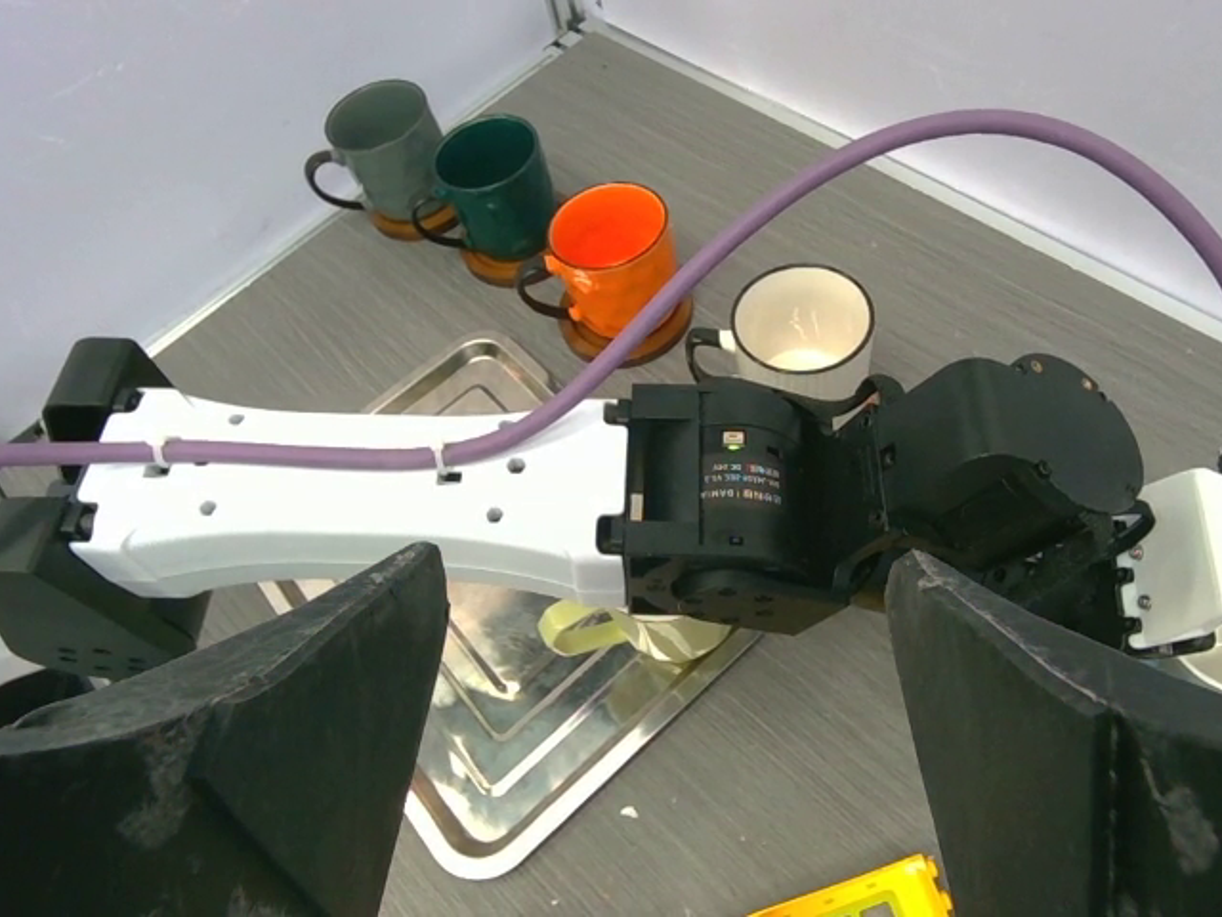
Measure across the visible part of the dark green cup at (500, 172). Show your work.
Real size ≈ 12.7 cm
Opposite edges: (467, 261), (520, 120)
Apparent size = √((520 − 467)² + (261 − 120)²) = 151 px
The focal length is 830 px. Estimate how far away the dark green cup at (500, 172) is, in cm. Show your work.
Depth = focal length × real size / apparent size = 830 × 12.7 / 151 = 69.8 cm
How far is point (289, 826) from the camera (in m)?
0.090
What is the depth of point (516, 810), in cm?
49.4
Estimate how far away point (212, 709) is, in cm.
7.7
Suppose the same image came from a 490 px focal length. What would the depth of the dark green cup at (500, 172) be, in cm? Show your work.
Depth = focal length × real size / apparent size = 490 × 12.7 / 151 = 41.2 cm
